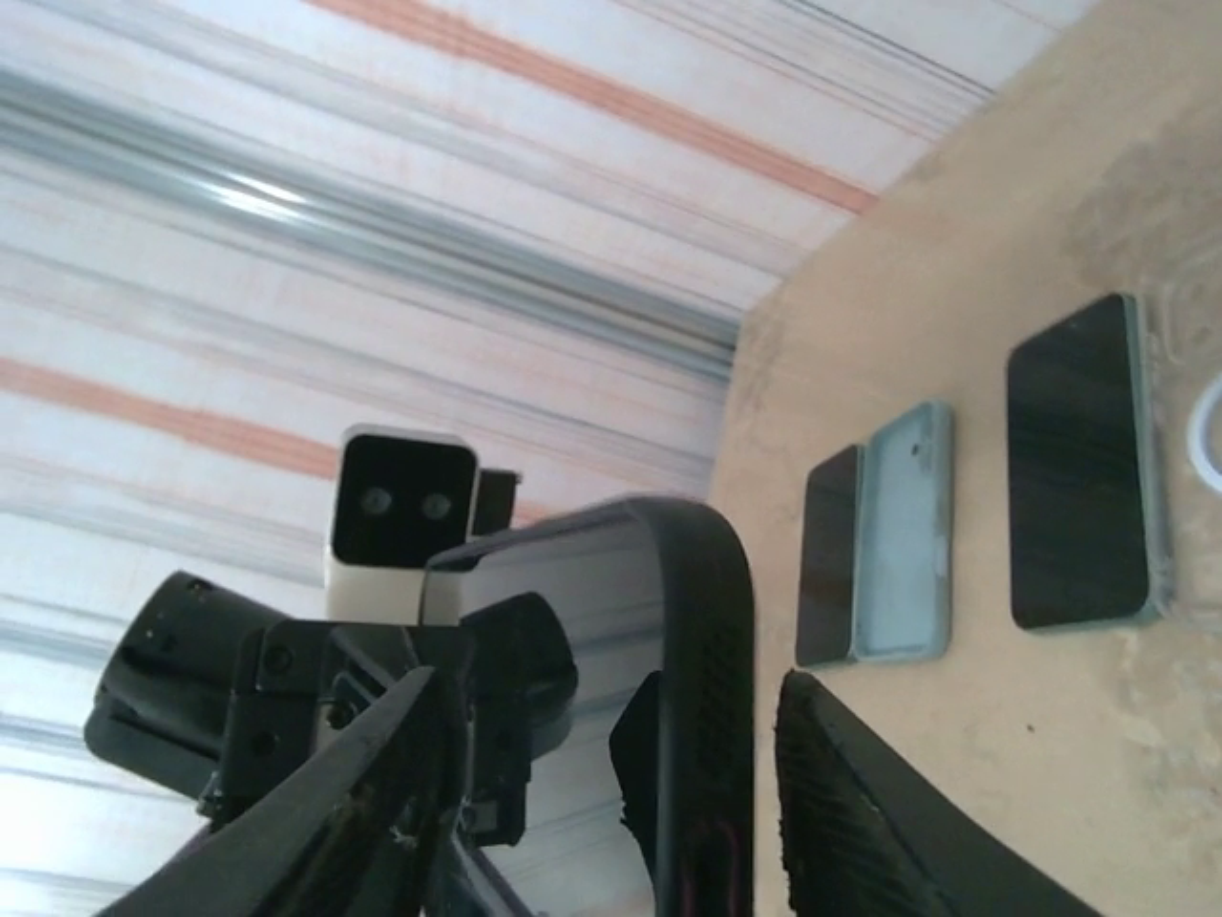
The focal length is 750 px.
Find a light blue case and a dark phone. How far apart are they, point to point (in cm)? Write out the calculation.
Light blue case: at (904, 535), depth ≈ 43.9 cm
Dark phone: at (827, 554), depth ≈ 50.8 cm
Offset in the image plane ≈ 3.2 cm
Depth offset = 50.8 - 43.9 = 6.9 cm
Total distance = √(offset in the image plane² + depth offset²) = √(3.2² + 6.9²) = 7.6 cm
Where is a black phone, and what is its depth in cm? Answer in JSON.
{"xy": [1083, 469], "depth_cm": 32.3}
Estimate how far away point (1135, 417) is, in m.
0.30
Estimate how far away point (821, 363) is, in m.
0.62
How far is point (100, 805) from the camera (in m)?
0.66
